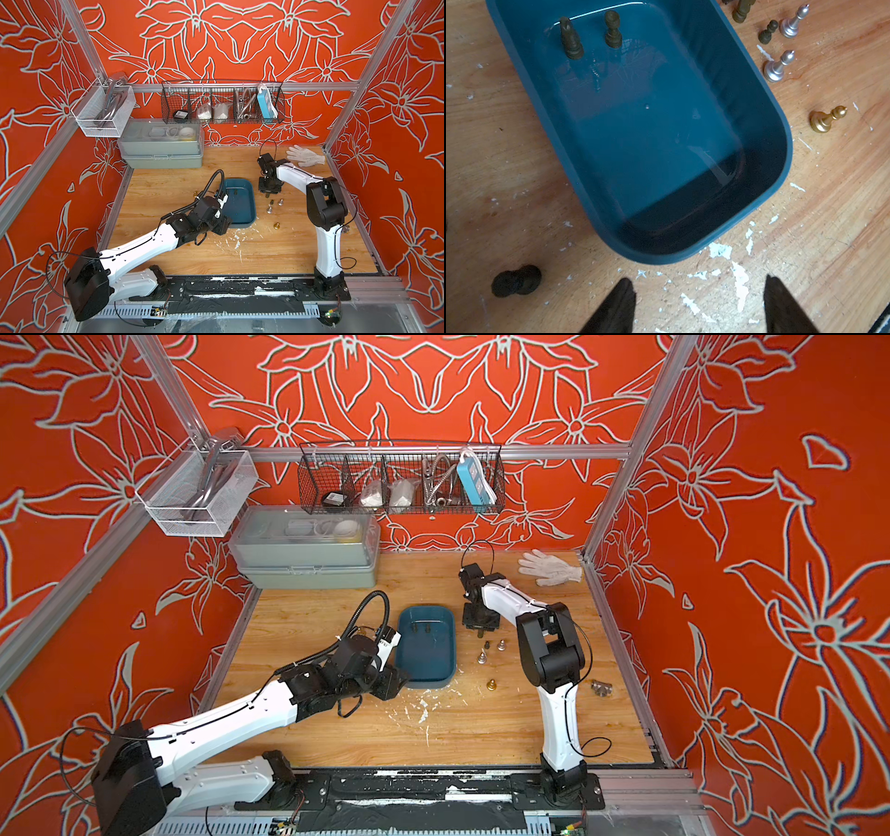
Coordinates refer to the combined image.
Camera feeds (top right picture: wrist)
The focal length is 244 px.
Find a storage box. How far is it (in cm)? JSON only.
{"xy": [754, 99], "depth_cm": 21.6}
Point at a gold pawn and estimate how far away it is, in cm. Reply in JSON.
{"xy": [827, 119], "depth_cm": 27.8}
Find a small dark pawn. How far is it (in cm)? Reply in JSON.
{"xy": [768, 32], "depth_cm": 29.2}
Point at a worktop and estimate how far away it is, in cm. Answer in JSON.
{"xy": [833, 241], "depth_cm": 25.8}
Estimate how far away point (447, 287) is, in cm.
16.7
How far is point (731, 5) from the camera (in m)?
0.30
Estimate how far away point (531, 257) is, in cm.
18.4
